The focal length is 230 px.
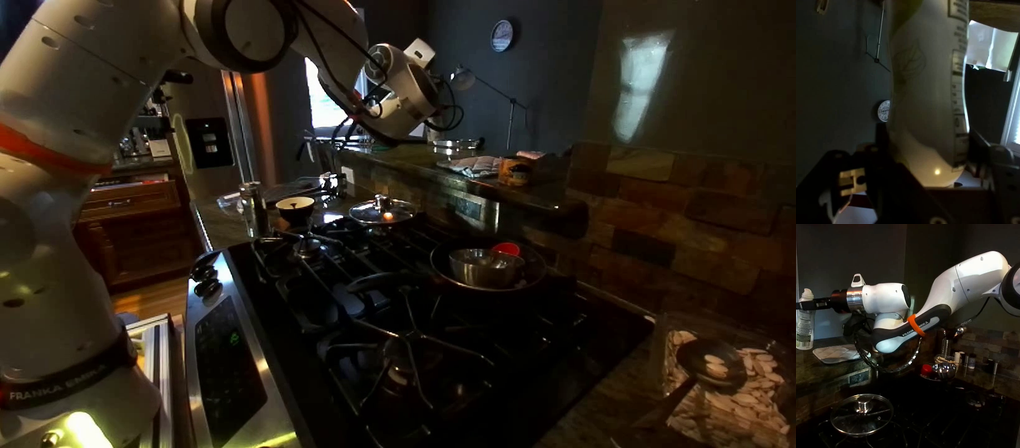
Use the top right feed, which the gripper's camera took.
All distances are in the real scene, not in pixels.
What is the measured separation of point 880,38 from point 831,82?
0.714 meters

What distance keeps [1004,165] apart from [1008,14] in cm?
63.4

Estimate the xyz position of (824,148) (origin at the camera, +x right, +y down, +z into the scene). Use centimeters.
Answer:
(-78.7, 35.0, 208.4)

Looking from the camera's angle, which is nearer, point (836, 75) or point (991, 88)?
point (836, 75)

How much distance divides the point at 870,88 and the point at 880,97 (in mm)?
178

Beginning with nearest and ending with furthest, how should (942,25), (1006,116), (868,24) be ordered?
(942,25) → (868,24) → (1006,116)

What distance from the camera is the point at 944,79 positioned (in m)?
0.132

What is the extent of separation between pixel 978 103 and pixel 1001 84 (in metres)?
0.391

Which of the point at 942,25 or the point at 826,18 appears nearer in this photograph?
the point at 942,25

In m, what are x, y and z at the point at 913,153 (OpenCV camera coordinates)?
(0.003, 0.024, 0.133)

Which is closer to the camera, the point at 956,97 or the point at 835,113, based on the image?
the point at 956,97

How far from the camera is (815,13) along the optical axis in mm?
1737

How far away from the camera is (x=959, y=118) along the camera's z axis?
0.138 metres

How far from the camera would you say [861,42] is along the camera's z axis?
2.142 m

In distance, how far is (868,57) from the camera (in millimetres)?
2236

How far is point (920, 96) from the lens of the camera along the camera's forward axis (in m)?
0.131

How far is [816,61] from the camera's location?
1.827 metres

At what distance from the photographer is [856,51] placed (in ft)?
6.949

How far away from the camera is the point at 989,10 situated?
0.610 metres

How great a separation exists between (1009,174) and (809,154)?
83.54 inches

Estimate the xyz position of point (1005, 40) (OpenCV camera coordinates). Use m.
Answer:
(0.723, -0.538, 1.831)

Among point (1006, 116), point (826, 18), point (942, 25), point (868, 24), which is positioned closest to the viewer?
point (942, 25)

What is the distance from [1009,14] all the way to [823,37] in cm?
158.1
